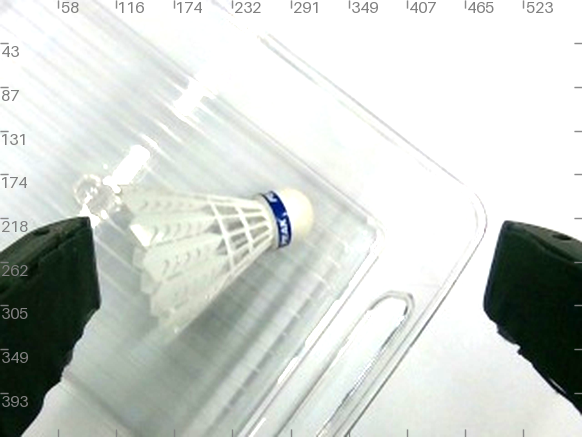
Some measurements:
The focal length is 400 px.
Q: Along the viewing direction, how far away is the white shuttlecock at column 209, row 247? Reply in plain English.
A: The estimated depth of the white shuttlecock at column 209, row 247 from the camera is 15.2 centimetres.
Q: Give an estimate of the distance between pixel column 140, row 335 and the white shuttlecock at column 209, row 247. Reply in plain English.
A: Pixel column 140, row 335 and the white shuttlecock at column 209, row 247 are 6.5 centimetres apart.
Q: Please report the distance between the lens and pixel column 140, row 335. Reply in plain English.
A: Seen from the camera, pixel column 140, row 335 lies at a depth of 18.0 centimetres.
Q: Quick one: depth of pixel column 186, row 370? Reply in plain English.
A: Judging by eye, pixel column 186, row 370 is 18.1 centimetres from the camera.
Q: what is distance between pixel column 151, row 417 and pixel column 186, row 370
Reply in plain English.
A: The 3D distance between pixel column 151, row 417 and pixel column 186, row 370 comes to 2.6 centimetres.
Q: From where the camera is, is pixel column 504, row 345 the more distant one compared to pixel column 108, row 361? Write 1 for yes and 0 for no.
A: 1
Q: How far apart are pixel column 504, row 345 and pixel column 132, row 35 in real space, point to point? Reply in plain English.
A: The direct distance between pixel column 504, row 345 and pixel column 132, row 35 works out to 24.4 centimetres.
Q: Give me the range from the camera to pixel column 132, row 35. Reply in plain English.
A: The distance from the camera to pixel column 132, row 35 is 19.6 centimetres.
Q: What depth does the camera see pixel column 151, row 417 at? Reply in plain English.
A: From the viewpoint of this photo, pixel column 151, row 417 is 17.6 centimetres away.
